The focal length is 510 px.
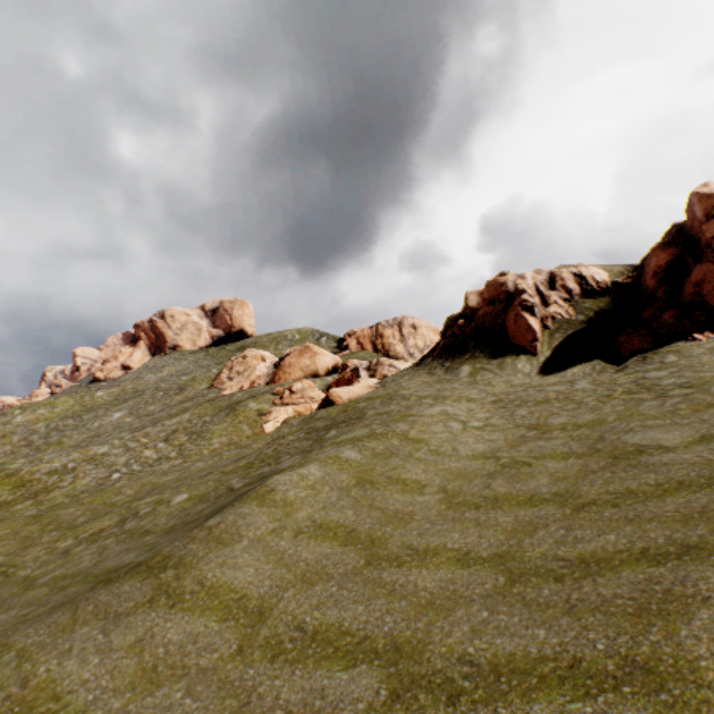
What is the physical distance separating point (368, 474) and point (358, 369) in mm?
39617

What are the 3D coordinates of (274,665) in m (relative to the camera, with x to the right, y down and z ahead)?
(-1.17, 4.38, 7.02)

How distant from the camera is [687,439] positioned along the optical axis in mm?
12689

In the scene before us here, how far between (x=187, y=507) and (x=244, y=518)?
8.65 metres

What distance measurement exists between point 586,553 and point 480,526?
109 inches

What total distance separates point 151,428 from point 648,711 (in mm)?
55312

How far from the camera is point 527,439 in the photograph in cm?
1710

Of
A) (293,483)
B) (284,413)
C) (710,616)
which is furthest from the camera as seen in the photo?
(284,413)

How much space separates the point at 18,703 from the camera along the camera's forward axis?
7.07 metres

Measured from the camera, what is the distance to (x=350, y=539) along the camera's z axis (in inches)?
442

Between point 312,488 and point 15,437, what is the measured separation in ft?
222

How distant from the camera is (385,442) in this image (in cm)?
1798

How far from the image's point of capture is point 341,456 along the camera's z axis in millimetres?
16536

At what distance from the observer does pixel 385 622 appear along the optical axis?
7.60 metres

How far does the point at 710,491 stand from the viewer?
30.4 ft

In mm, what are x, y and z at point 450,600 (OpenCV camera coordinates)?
(1432, 3796, 7820)

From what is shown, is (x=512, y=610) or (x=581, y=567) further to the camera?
(x=581, y=567)

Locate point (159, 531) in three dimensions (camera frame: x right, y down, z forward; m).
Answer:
(-6.88, 6.09, 17.18)

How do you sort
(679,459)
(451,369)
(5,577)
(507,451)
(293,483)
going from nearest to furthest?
(679,459) → (293,483) → (507,451) → (5,577) → (451,369)

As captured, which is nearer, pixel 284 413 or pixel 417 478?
pixel 417 478

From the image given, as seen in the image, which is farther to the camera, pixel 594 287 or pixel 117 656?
pixel 594 287

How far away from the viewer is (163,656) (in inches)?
305

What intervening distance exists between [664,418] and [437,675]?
1228 cm
